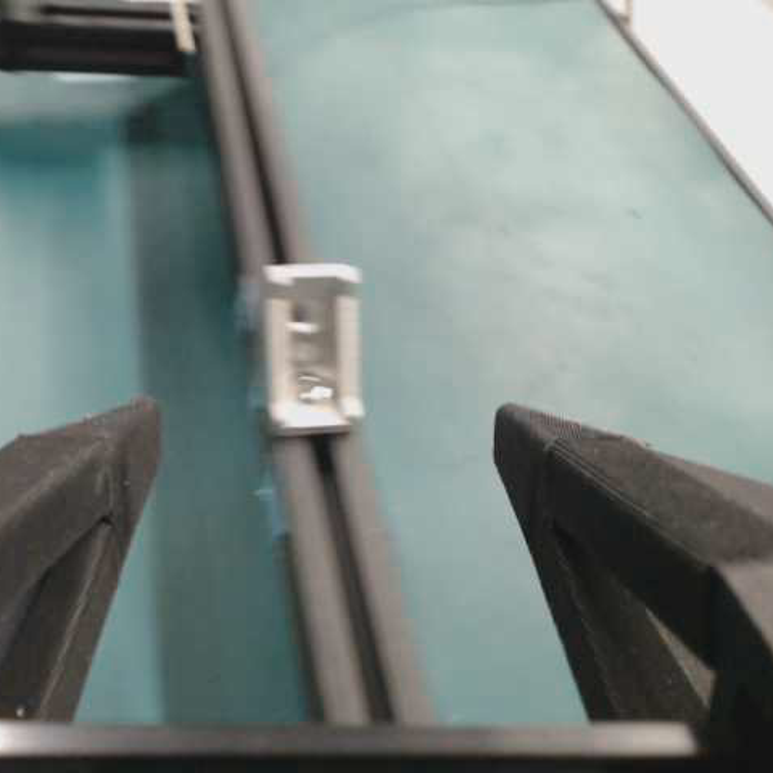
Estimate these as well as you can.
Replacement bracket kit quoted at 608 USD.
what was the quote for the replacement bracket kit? The kit was quoted at 608 USD.
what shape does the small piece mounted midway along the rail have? It's a rectangular, box-like shape with an open, hollowed-out face.
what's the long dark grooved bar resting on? on a teal-green surface
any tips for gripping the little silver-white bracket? close the jaws gently on its opposite sides
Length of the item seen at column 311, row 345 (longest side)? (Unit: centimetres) 3.8 cm
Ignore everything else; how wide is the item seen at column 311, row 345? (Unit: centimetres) 2.2 cm
